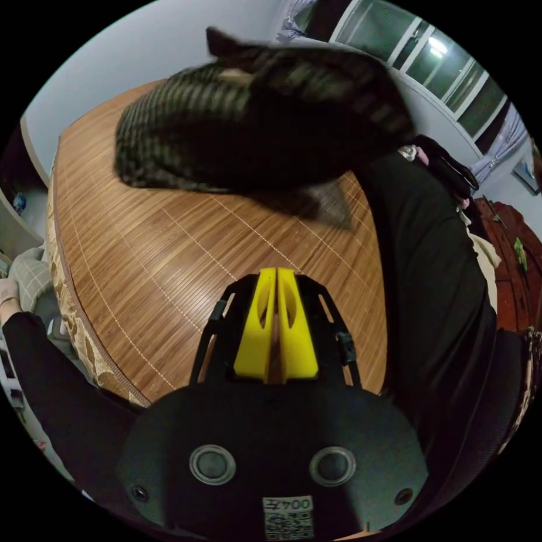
Tell me the distance from the camera to the point at (379, 356). Answer in a sentence. The point at (379, 356) sits about 24.4 centimeters away.
Report the depth difference of the point at (273, 217) with respect to the point at (197, 236). Tell me briefly. Roughly 4.8 centimeters farther from the camera.
Depth reading at the point at (329, 239)? Tell me briefly. Roughly 30.0 centimeters.
The point at (324, 216) closer than 10 centimeters to the lens? (yes/no) no
the depth at the point at (212, 246)? Tell me briefly. 23.9 centimeters, roughly.
